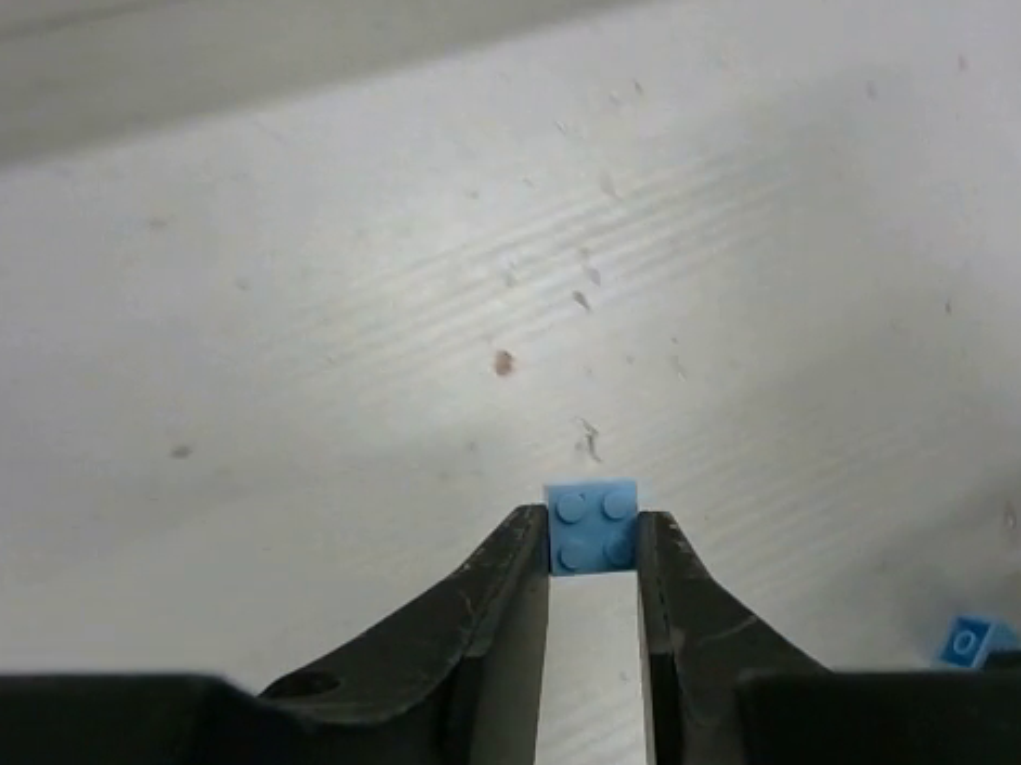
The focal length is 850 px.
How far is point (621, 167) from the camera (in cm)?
21.0
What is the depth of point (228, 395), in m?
0.180
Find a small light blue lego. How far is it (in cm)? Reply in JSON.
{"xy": [595, 512], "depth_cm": 14.9}
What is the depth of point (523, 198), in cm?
20.2
